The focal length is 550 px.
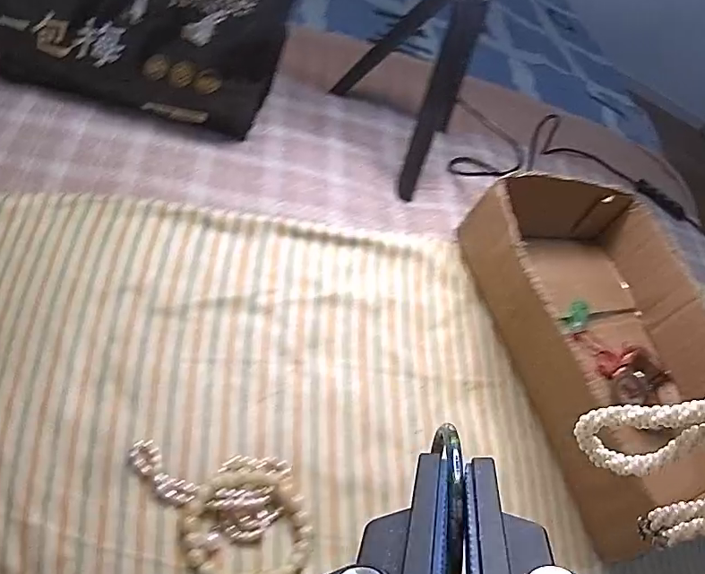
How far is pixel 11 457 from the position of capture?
0.706ft

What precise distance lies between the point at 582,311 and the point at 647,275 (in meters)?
0.086

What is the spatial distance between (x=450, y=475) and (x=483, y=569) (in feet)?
0.111

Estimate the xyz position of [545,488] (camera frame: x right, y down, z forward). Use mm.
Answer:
(113, 120, 299)

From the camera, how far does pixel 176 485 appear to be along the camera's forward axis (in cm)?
23.8

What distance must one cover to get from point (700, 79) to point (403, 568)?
224.1cm

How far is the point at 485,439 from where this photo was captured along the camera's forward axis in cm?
30.6

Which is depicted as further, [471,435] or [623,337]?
[623,337]

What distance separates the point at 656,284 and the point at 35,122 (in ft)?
1.625

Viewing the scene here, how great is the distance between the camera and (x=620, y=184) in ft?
1.849

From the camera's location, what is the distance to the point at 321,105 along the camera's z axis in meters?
0.447

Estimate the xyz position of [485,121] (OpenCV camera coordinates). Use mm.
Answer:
(129, -168, 528)

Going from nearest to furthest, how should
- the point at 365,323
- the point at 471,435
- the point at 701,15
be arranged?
the point at 471,435, the point at 365,323, the point at 701,15

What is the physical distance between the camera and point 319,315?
32.0 cm

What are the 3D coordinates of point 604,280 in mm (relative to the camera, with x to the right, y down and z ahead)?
(208, -8, 428)

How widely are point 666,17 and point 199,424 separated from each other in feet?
6.464

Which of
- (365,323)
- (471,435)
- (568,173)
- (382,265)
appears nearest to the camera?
(471,435)

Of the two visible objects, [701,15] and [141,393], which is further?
[701,15]

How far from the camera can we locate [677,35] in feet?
5.166

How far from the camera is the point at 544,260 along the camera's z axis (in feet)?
1.365

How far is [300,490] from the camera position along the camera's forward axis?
0.257 meters

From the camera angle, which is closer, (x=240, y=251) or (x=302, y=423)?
(x=302, y=423)

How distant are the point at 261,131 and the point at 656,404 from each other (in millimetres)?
348
